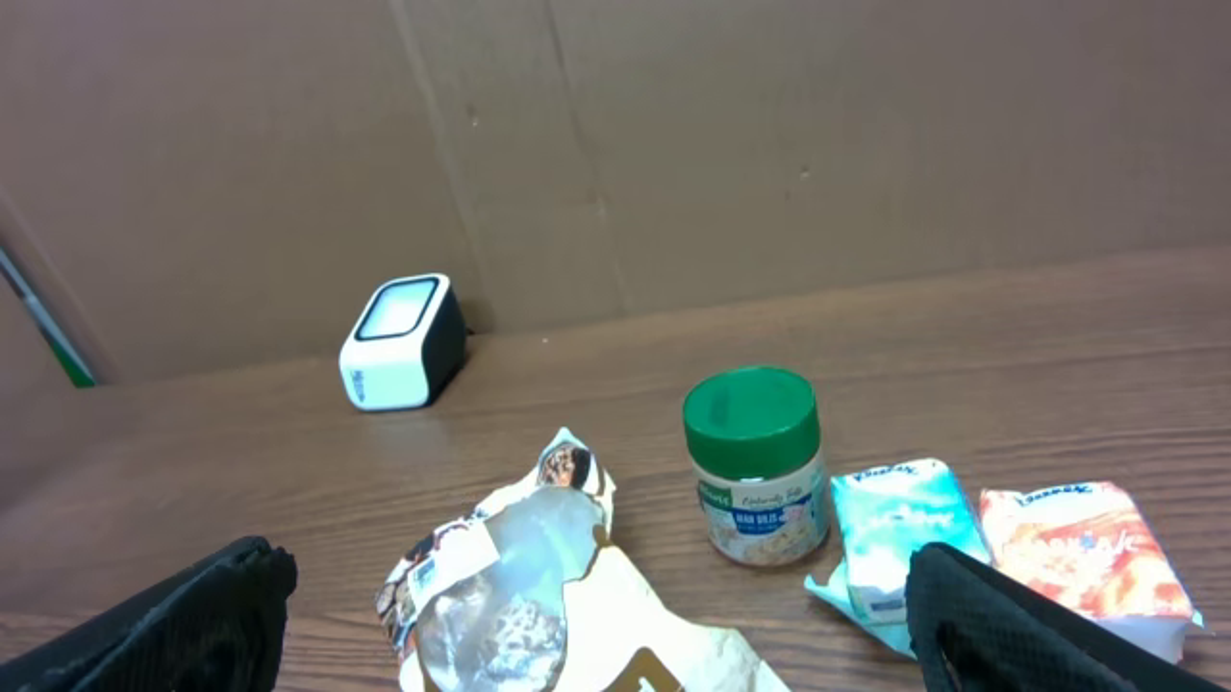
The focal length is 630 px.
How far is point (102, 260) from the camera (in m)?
0.800
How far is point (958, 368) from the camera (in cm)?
43.5
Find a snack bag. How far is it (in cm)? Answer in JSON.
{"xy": [1070, 539], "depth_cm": 23.2}
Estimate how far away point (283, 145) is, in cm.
65.9
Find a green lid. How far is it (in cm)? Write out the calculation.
Position in the image: (751, 410)
Edge pixels: (685, 433), (816, 414)
Size in the image = √((816 - 685)² + (433 - 414)²) = 132 px
Actual size ≈ 6.2 cm
Distance = focal length × actual size / size in the image = 630 × 6.2 / 132 = 29.6 cm
